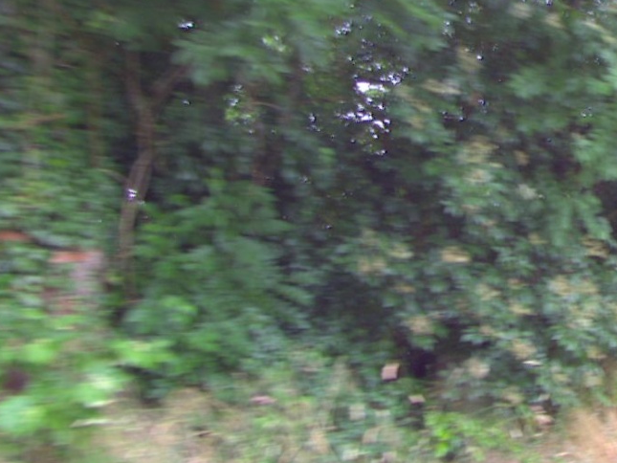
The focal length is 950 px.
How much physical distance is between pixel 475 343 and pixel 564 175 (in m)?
1.82

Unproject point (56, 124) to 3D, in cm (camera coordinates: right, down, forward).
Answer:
(-112, -46, 468)

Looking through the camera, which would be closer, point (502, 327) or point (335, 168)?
point (502, 327)

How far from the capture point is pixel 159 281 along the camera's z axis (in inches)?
191

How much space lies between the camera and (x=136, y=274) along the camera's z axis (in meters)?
4.91

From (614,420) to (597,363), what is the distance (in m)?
1.05

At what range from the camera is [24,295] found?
14.8ft

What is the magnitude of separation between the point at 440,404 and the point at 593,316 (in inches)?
41.1

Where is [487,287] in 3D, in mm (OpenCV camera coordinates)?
(954, 285, 4958)

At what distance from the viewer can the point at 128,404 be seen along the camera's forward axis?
15.4 feet

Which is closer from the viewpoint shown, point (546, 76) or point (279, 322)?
point (546, 76)

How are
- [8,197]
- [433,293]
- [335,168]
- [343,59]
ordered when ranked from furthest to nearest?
[343,59], [433,293], [335,168], [8,197]

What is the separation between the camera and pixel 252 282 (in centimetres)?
492

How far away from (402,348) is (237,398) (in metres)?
2.20

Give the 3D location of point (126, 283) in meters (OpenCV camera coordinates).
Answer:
(-0.88, 0.26, 4.98)

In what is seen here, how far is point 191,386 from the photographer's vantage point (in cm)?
465

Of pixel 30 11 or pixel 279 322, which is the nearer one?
pixel 30 11

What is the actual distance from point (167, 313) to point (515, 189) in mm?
1954

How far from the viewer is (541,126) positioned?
190 inches

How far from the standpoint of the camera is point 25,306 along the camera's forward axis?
14.3ft

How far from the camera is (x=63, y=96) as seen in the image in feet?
15.5

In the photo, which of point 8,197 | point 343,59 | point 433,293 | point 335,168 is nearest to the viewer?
point 8,197

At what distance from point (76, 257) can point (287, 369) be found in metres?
1.10
